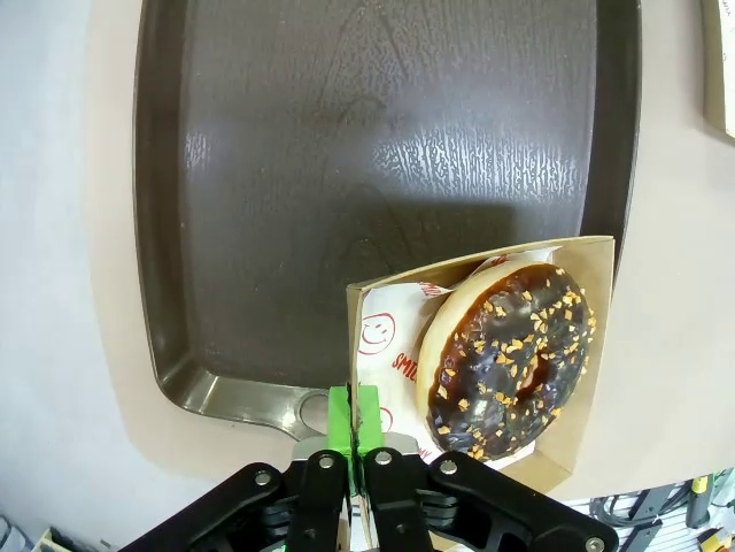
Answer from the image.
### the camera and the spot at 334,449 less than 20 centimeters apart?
Yes

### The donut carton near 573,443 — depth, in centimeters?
19.6

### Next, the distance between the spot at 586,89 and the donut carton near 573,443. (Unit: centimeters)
20.3

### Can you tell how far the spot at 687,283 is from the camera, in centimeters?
24.2

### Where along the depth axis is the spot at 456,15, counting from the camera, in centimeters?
19.5

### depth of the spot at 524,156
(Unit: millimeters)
220

